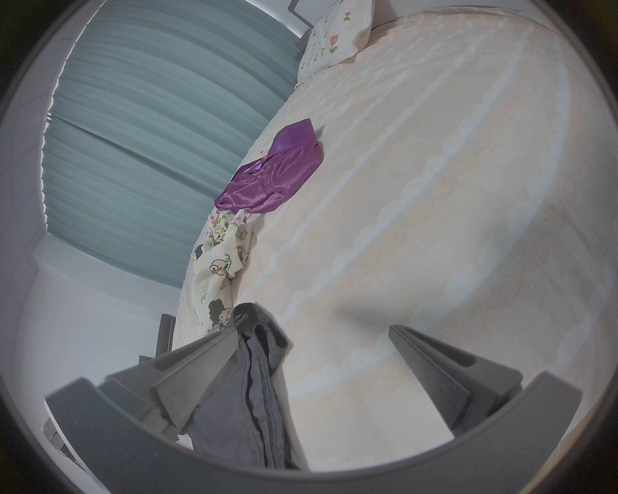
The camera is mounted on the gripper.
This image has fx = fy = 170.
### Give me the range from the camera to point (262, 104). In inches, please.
approx. 42.5in

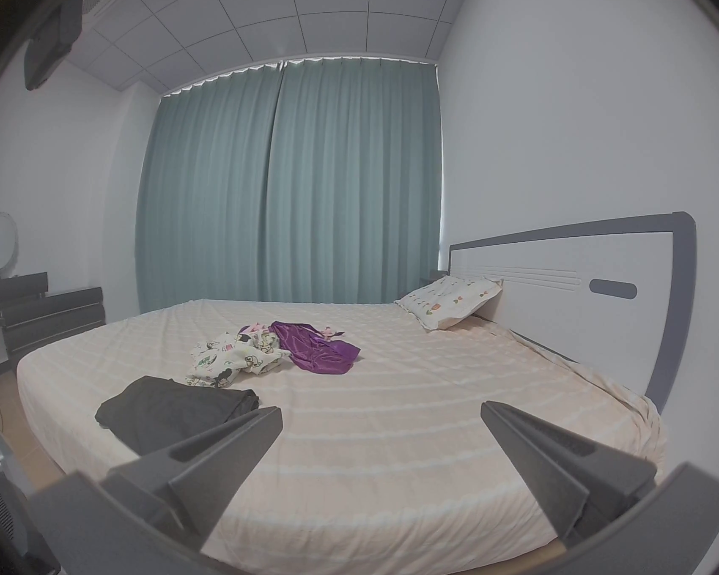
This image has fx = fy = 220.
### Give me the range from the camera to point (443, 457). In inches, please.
approx. 10.6in

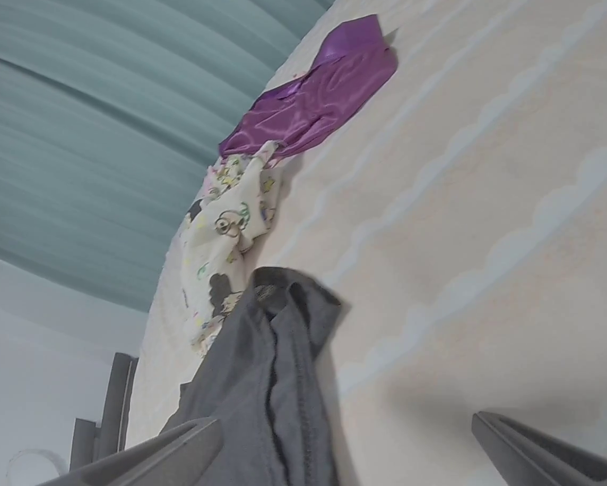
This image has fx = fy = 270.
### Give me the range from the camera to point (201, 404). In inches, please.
approx. 9.0in

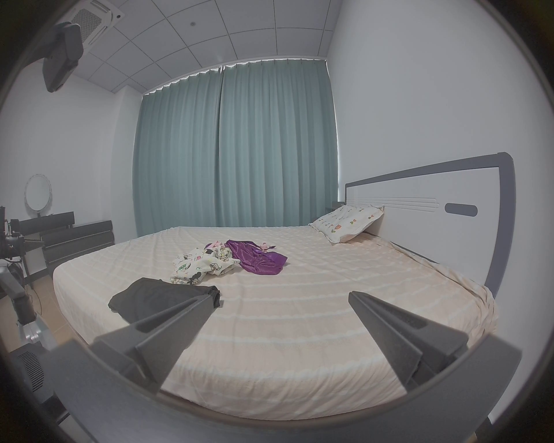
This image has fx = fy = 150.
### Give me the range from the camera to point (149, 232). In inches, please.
approx. 79.9in

